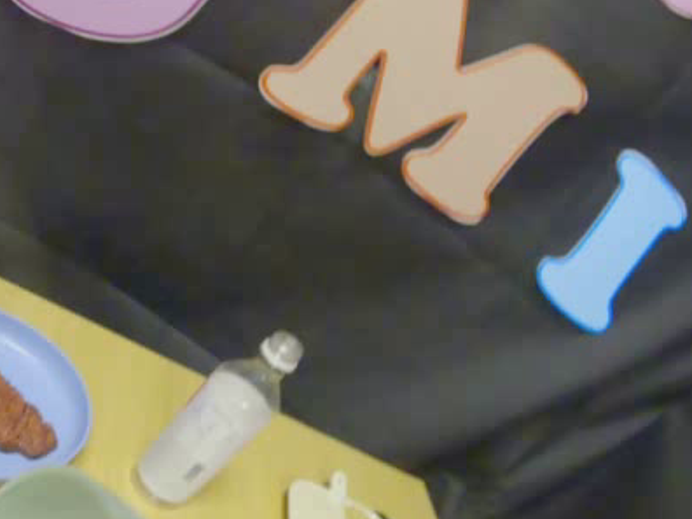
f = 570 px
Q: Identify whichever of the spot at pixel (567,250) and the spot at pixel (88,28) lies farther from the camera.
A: Of the spot at pixel (567,250) and the spot at pixel (88,28), the one sitting further away is the spot at pixel (567,250).
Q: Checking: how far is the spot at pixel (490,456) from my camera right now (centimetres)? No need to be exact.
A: The spot at pixel (490,456) is at a depth of 89 centimetres.
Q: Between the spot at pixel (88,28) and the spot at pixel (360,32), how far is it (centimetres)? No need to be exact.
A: distance from the spot at pixel (360,32) to the spot at pixel (88,28) is roughly 30 centimetres
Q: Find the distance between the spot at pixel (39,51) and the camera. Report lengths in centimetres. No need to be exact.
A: As far as I can tell, the spot at pixel (39,51) is 56 centimetres from the camera.
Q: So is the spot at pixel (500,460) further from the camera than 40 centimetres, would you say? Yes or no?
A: Yes
